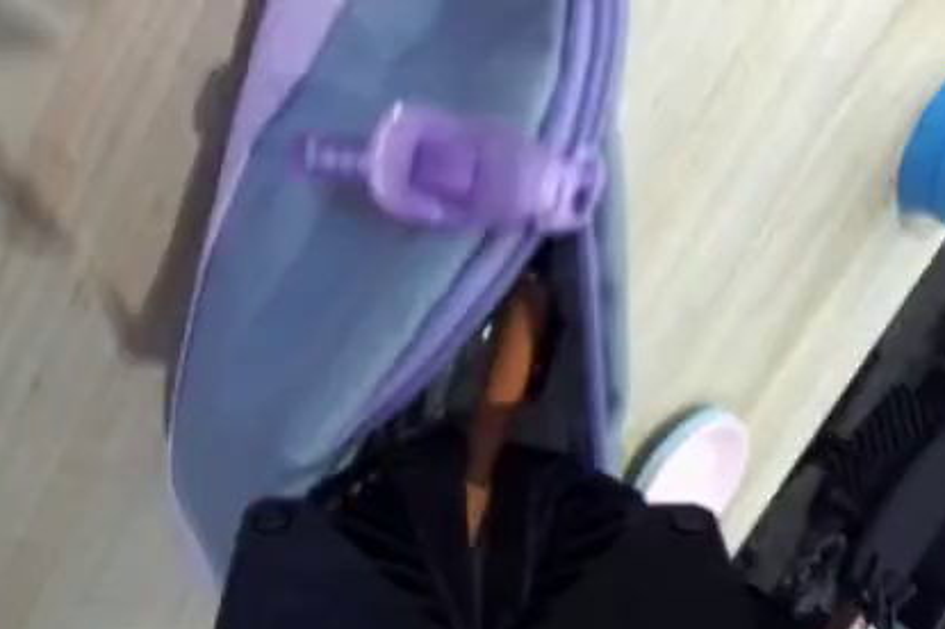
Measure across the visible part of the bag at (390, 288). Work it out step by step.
Physical size: about 10.0 cm
Endpoints: (195, 288), (623, 290)
Size in pixels = sqrt((623 - 195)^2 + (290 - 288)^2) = 428 px
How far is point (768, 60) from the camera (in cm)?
31.1
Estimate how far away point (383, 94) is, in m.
0.172
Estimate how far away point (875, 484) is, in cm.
203.0
